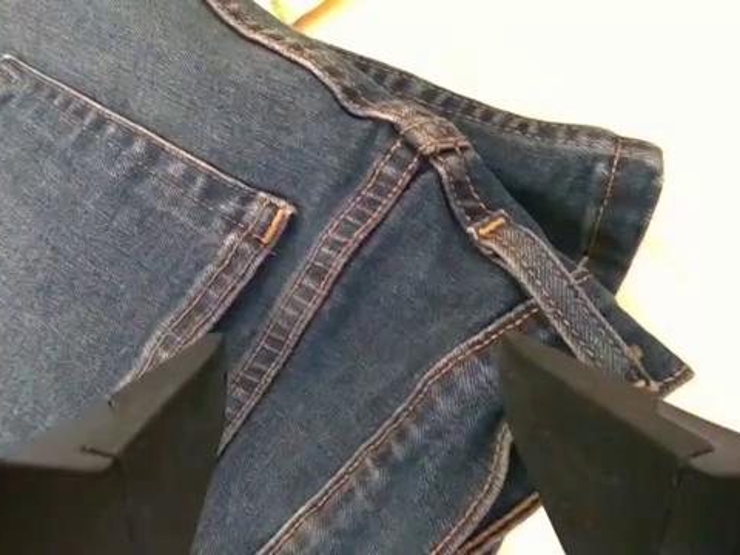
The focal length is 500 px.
1. How far is the spot at (548, 353) away from the spot at (726, 51) in metres? Return JSON.
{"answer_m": 0.155}
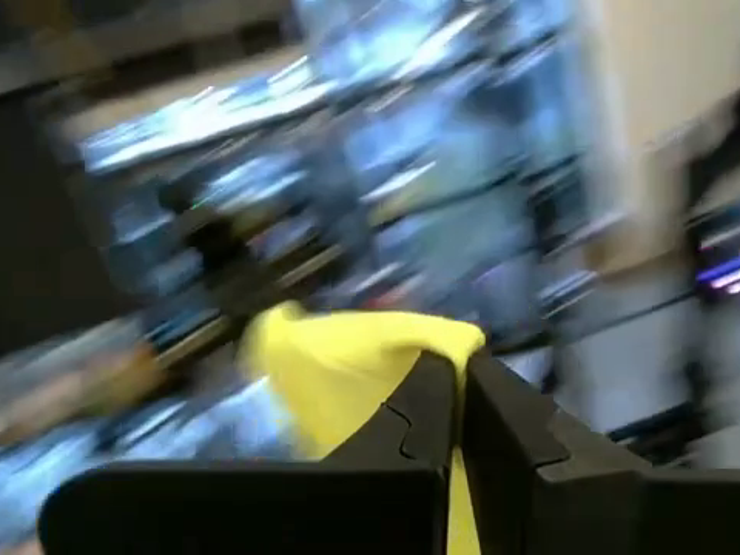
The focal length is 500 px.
2. How far is the spot at (563, 430) away from the spot at (696, 355) in metres? Return JSON.
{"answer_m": 0.935}
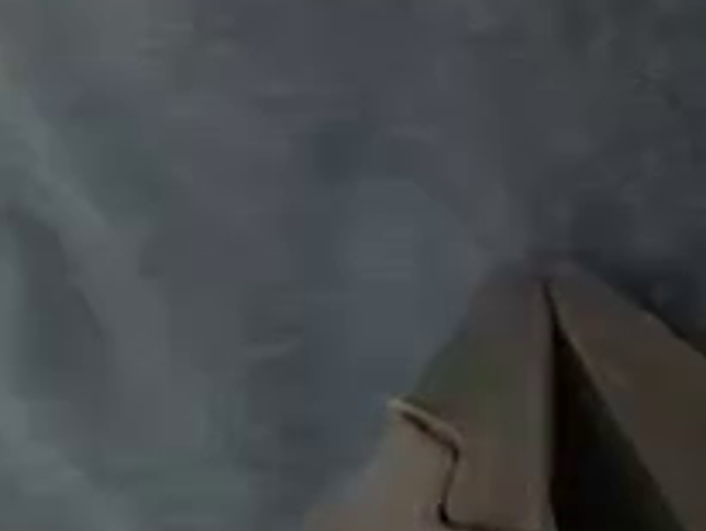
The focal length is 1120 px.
3. How far is the spot at (56, 112) away from the spot at (528, 146) in metres? Return JSON.
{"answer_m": 0.066}
